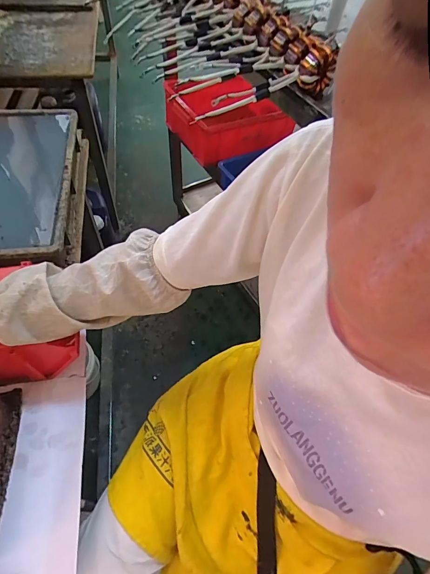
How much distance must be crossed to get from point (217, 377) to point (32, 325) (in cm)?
26.6

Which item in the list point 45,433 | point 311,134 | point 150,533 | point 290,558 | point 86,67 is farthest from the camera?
point 86,67

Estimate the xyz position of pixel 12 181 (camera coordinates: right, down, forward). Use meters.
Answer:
(-0.776, -0.405, 1.318)

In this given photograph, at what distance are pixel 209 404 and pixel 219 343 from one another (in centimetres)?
100.0

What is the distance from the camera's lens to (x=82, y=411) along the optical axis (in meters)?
0.531

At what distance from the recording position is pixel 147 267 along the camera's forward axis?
1.325 ft

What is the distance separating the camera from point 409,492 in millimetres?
229

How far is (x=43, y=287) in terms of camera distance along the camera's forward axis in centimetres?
41.5

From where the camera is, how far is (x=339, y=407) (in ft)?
0.891

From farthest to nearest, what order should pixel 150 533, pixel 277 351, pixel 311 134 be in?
pixel 150 533 > pixel 277 351 > pixel 311 134

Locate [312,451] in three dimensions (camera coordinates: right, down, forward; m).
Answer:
(0.085, 0.143, 0.300)

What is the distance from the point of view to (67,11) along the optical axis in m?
1.338

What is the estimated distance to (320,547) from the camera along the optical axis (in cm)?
38.8

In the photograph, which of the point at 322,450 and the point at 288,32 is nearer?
the point at 322,450

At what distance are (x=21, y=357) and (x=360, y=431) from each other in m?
0.426

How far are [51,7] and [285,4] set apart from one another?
101.9 cm

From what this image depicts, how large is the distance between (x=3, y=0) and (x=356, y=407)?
1771mm

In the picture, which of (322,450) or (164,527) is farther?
(164,527)

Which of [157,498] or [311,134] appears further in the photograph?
[157,498]

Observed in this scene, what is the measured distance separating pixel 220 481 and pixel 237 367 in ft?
0.502

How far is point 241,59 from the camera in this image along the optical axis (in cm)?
76.8

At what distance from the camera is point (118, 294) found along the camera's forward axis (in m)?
0.415

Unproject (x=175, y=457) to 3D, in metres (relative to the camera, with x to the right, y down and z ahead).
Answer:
(-0.053, 0.229, 0.465)
